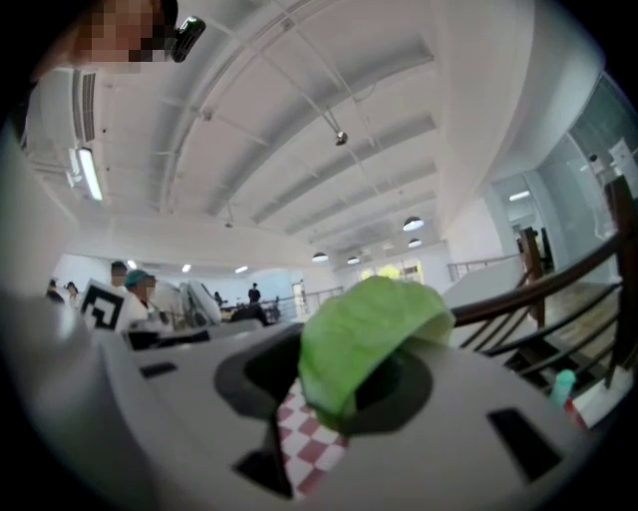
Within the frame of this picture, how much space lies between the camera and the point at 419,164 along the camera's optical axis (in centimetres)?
346.2

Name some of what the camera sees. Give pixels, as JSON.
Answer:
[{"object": "light-green leafy vegetable", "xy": [369, 334]}]

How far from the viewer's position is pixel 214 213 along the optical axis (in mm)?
3870

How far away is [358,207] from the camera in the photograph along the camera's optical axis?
203.16 inches

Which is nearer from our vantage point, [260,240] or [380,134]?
[380,134]

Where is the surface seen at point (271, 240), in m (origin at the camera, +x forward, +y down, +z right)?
(5.794, -0.504, -2.025)

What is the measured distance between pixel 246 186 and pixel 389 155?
347.8 centimetres

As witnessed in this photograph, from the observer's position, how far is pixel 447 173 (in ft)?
9.62

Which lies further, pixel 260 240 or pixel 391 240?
pixel 391 240

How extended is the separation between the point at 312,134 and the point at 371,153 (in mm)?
1413

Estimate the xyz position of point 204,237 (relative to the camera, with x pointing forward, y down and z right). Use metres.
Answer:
(3.884, -0.477, -3.584)

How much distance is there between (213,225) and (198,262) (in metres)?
1.27

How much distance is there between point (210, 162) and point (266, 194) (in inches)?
71.09

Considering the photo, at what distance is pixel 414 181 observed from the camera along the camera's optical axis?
12.664ft

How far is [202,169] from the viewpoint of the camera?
2.39 meters

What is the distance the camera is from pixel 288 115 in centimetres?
191.9

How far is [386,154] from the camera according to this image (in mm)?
3099

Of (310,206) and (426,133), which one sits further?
(310,206)
